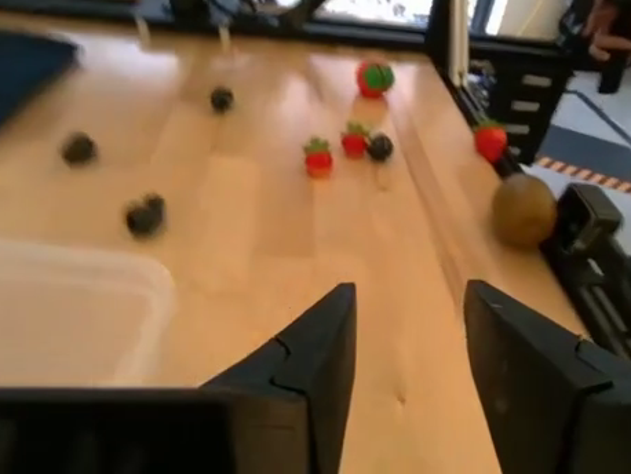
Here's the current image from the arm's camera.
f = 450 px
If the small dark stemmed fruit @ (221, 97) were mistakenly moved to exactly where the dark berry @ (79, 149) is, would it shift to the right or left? left
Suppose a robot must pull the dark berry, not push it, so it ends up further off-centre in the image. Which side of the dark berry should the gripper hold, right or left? left
